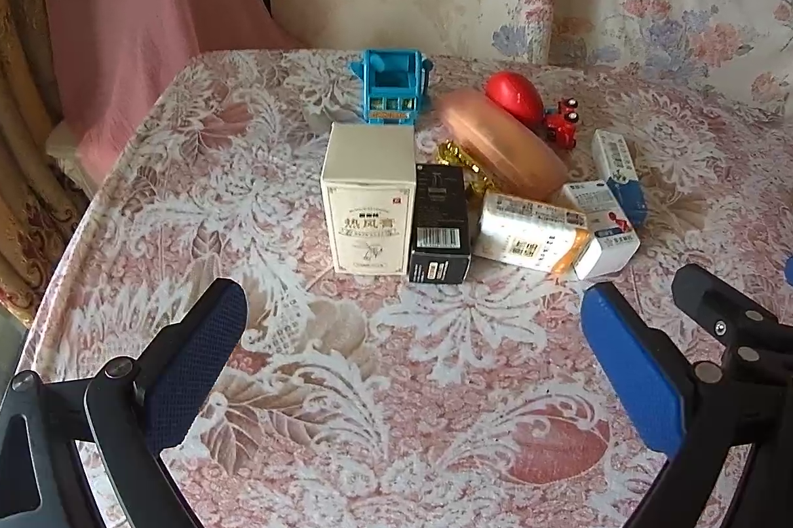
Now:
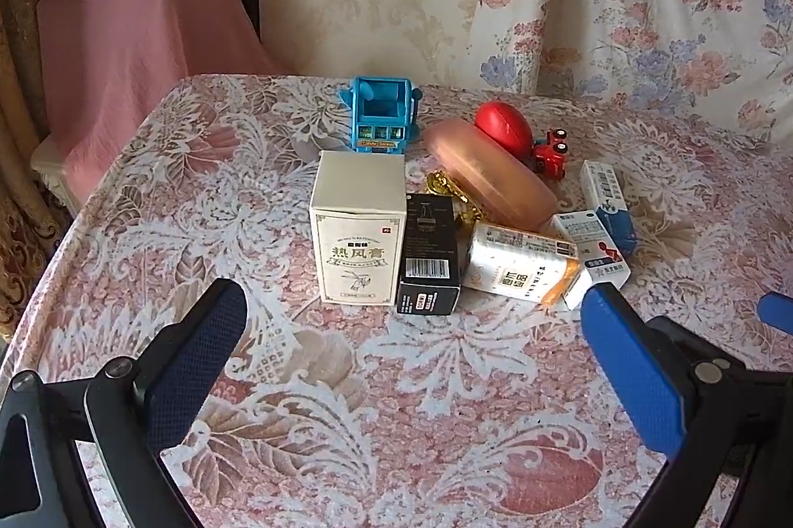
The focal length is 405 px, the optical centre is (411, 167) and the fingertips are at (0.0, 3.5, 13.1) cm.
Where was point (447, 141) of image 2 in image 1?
[459, 111]
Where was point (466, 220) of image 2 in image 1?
[477, 189]
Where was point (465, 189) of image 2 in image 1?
[476, 158]
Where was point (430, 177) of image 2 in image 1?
[441, 147]
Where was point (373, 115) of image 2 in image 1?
[384, 86]
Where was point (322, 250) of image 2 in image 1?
[335, 222]
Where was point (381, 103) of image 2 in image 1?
[392, 75]
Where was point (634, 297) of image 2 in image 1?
[644, 268]
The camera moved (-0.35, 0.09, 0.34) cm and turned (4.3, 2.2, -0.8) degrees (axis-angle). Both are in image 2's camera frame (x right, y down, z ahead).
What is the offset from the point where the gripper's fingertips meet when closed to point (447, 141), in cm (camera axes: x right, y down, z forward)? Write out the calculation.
Same point in image 1: (459, 111)
Lens distortion: small
Corrected for the turn = (459, 111) rotated by (-4.3, -2.2, 0.8) degrees = (444, 142)
Shift in x = 444 - 447 = -3 px, too small to triangulate
Estimated depth: about 37.6 cm
Right of the camera = (x - centre x) * depth / focal length = (447 - 411) * 37.6 / 405 = 3.3 cm
Down from the camera = (y - centre y) * depth / focal length = (141 - 167) * 37.6 / 405 = -2.4 cm
From the fingertips = (right, down, depth) - fingertips = (3.3, -2.4, 37.6) - (0.0, 3.5, 13.1) = (3.3, -5.9, 24.5) cm
Would the fingertips close on that exact spot? no
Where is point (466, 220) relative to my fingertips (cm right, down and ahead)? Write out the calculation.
Same point in image 1: (477, 189)
Lens distortion: small
Corrected for the turn = (477, 189) rotated by (-4.3, -2.2, 0.8) degrees = (461, 220)
Shift in x = 461 - 466 = -5 px, too small to triangulate
Estimated depth: about 31.5 cm
Right of the camera = (x - centre x) * depth / focal length = (466 - 411) * 31.5 / 405 = 4.3 cm
Down from the camera = (y - centre y) * depth / focal length = (220 - 167) * 31.5 / 405 = 4.1 cm
From the fingertips = (right, down, depth) - fingertips = (4.3, 4.1, 31.5) - (0.0, 3.5, 13.1) = (4.3, 0.6, 18.4) cm
Would the fingertips close on that exact spot? no
